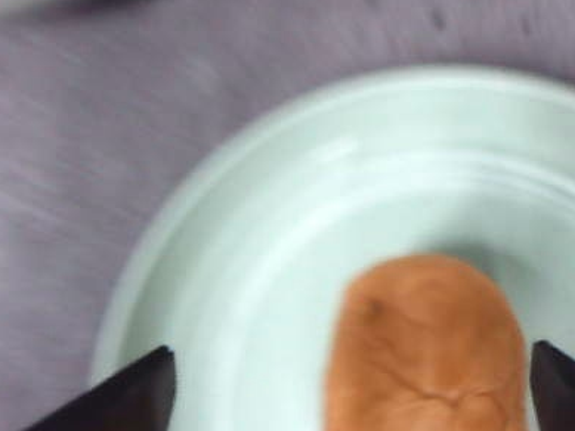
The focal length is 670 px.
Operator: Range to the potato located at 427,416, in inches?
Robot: 5.7 inches
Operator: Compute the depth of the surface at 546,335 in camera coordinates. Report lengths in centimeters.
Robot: 18.0 centimeters
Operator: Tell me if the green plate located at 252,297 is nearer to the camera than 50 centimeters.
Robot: yes
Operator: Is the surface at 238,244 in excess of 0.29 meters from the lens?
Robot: no
